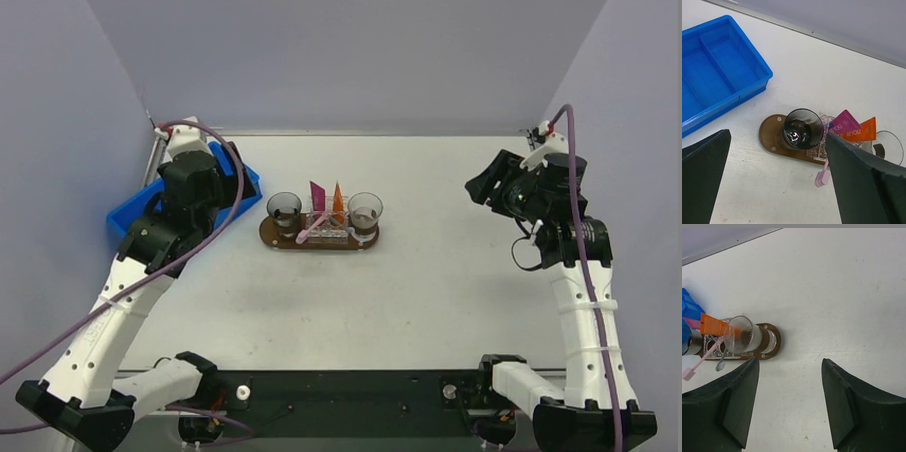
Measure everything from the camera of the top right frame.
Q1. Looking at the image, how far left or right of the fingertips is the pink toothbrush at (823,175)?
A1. From here, 0.076 metres to the right.

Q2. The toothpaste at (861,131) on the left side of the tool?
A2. Nope

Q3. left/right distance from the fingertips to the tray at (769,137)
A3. Roughly 0.032 metres to the left for the tray at (769,137).

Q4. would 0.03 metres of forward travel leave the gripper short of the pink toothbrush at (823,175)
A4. Yep

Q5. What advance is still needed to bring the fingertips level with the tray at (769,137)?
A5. Something like 0.157 metres.

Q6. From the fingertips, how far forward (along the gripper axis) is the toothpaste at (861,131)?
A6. About 0.131 metres.

